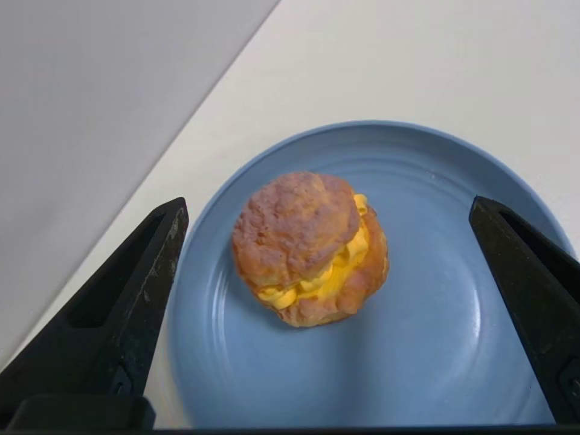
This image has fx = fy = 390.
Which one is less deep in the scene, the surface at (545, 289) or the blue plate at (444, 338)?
the surface at (545, 289)
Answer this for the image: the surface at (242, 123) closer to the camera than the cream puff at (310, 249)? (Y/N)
N
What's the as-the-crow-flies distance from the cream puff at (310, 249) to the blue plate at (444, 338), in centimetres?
8.5 centimetres
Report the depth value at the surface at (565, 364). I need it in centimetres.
7.9 centimetres
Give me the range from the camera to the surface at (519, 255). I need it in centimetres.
9.6 centimetres
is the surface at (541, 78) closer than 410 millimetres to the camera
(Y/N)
Y
